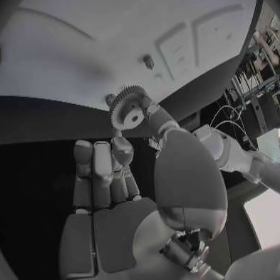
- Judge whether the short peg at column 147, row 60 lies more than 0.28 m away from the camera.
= Nope
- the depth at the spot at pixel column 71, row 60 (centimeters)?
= 9.2
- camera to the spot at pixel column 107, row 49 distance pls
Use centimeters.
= 10.5
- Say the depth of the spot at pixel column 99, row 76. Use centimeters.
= 13.9
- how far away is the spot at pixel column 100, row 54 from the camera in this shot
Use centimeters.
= 10.7
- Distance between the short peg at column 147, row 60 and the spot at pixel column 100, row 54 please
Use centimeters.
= 7.2
